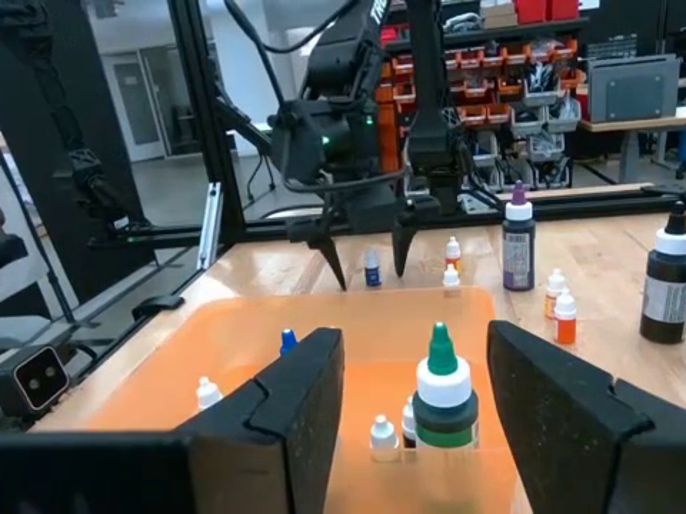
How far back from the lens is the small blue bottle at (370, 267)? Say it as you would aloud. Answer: fifty-seven centimetres
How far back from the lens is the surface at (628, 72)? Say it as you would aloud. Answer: one hundred seventy-five centimetres
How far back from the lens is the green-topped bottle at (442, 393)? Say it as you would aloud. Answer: twenty-three centimetres
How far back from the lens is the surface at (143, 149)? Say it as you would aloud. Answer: four hundred five centimetres
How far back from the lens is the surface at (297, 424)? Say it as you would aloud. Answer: six centimetres
